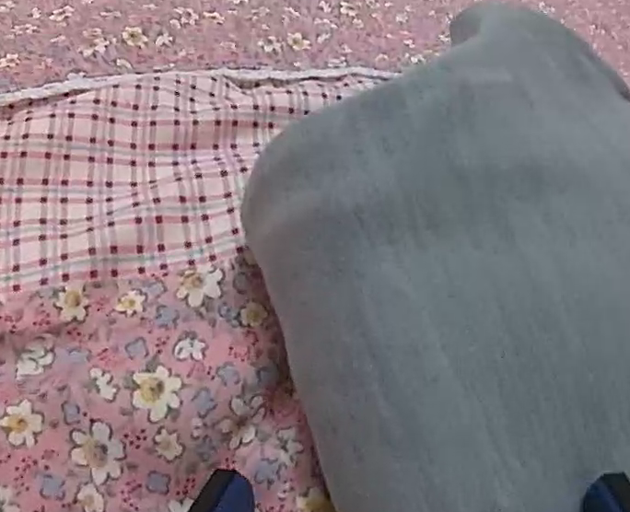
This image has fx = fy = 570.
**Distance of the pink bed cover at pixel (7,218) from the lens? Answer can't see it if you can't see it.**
0.142 m

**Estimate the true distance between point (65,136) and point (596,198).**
0.159 m

